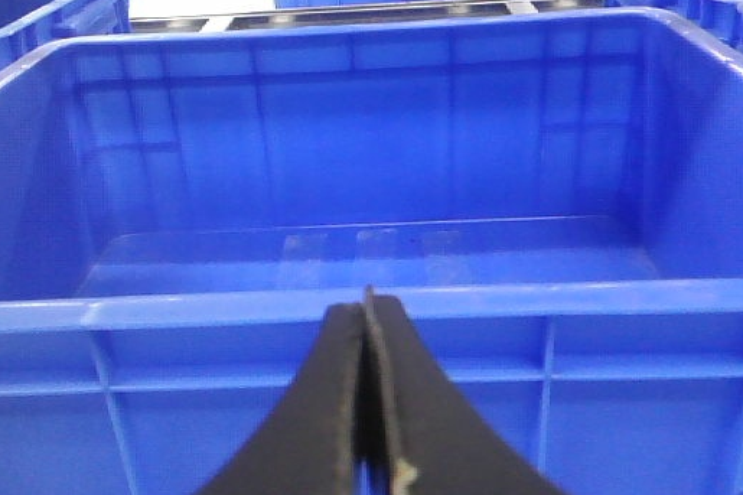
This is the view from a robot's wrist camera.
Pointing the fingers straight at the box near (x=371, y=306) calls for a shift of 0.0 inches right and 0.4 inches up.
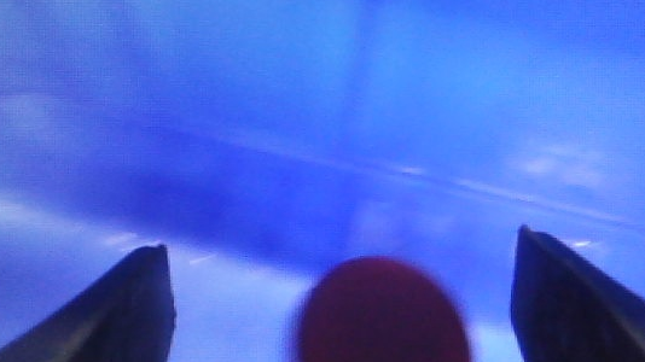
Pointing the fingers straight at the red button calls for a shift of 0.3 inches right and 0.6 inches down.
